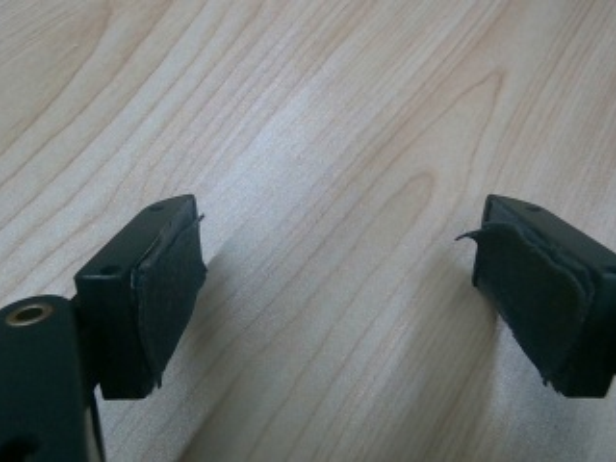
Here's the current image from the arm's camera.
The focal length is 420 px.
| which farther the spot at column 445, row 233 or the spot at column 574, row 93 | the spot at column 574, row 93 |
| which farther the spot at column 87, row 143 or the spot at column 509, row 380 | the spot at column 87, row 143 |
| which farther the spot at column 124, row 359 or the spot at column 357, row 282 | the spot at column 357, row 282 |
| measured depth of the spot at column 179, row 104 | 128 millimetres |
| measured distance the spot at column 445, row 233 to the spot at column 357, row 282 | 27 millimetres |
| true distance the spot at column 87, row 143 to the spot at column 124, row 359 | 82 millimetres |
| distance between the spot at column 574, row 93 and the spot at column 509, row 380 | 95 millimetres |
